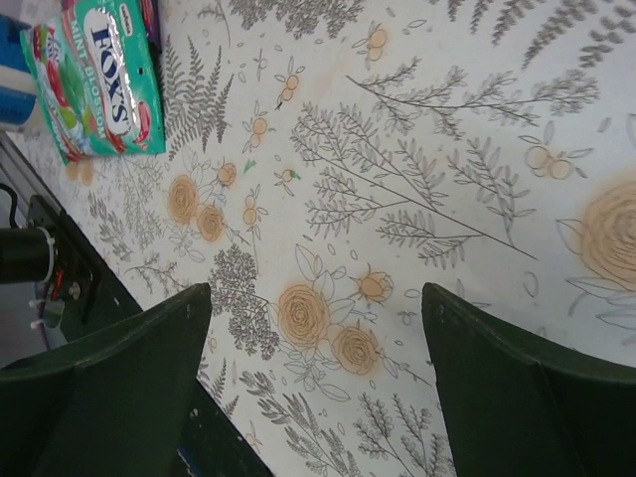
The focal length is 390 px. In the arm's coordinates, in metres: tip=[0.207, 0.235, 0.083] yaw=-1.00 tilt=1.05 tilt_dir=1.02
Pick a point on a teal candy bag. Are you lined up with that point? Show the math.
Teal candy bag: pixel (89, 62)
Where the gripper would land, going straight down: (395, 282)
Offset right in the image ≈ -0.263 m
Offset up in the image ≈ 0.179 m
Image right, in the arm's axes = (cos(yaw), sin(yaw)) = (cos(-1.00), sin(-1.00)) = (0.540, -0.841)
Image up, in the arm's axes = (-sin(yaw), cos(yaw)) = (0.841, 0.540)
Move = offset right × image right + offset up × image up = -0.263 × (0.540, -0.841) + 0.179 × (0.841, 0.540) = (0.009, 0.318) m
Goal = tip + move = (0.207, 0.235) + (0.009, 0.318) = (0.216, 0.553) m
Distance to move = √(0.009² + 0.318²) = 0.318 m
Lined up (within 0.02 m)? 0.318 ≥ 0.02, so no
